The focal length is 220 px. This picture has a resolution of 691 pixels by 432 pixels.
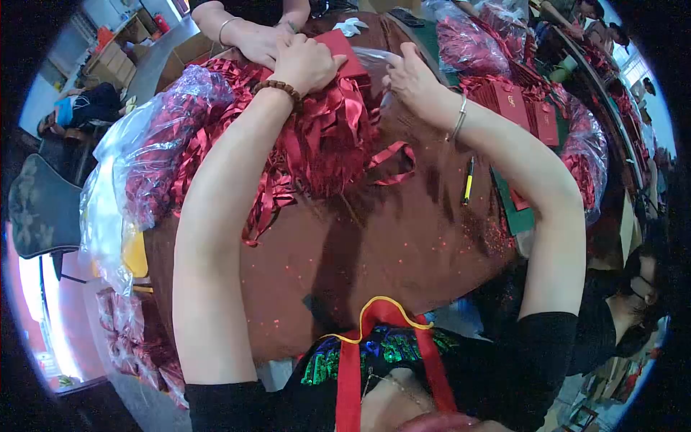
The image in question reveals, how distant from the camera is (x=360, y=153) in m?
0.348

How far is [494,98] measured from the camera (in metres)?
0.410

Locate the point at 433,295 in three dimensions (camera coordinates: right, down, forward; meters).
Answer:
(0.185, 0.161, 0.424)

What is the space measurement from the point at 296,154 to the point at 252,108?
96mm

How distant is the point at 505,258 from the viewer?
44.7 cm

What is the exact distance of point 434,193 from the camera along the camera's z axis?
463 millimetres

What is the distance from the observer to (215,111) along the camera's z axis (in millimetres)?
418

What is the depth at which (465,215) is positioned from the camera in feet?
1.501

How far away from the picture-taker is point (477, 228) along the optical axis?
1.487ft

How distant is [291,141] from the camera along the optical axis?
0.258 m

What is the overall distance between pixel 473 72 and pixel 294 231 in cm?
82.0

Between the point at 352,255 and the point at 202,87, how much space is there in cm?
53.5

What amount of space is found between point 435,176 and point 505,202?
199mm

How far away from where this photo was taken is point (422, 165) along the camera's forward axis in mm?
473

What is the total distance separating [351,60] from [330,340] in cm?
38.8

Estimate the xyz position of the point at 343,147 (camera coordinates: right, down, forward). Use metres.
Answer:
(-0.004, -0.109, 0.326)

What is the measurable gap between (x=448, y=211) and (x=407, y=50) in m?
0.350

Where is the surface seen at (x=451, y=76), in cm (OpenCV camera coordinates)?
(32.1, -43.5, 51.4)
